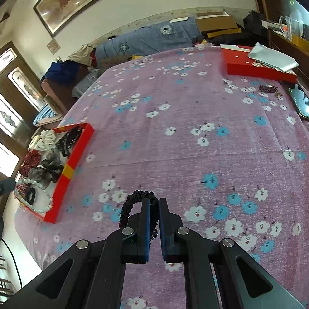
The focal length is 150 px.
Can you tell me which is farther away, the red box lid seen at (259, 69) or the black scrunchie seen at (130, 202)? The red box lid.
Can you tell me which is farther away, the point at (218, 233) or the point at (97, 167)? The point at (97, 167).
Can you tell me which is farther away, the point at (140, 65) or the point at (240, 267)? The point at (140, 65).
Can you tell me which is farther away, the point at (100, 255) or the point at (138, 284)? The point at (138, 284).
Tell me the distance from the camera to the point at (141, 53). Roughly is fine. 1400mm.
distance the black scrunchie seen at (130, 202) and the red box lid seen at (259, 69)
Roughly is fine. 450mm.
